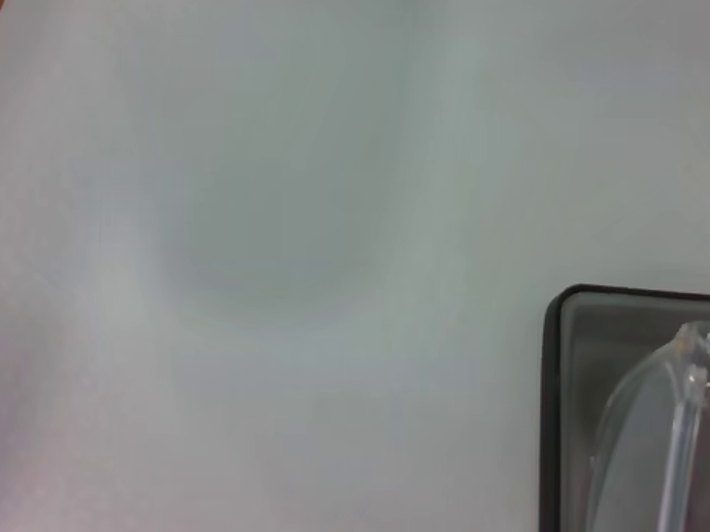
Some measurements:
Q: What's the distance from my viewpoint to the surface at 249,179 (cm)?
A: 26.2 cm
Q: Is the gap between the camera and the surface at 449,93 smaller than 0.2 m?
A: no
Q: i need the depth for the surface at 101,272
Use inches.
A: 10.0 in
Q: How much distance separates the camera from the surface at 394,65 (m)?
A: 0.273 m
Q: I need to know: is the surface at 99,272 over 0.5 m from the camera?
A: no
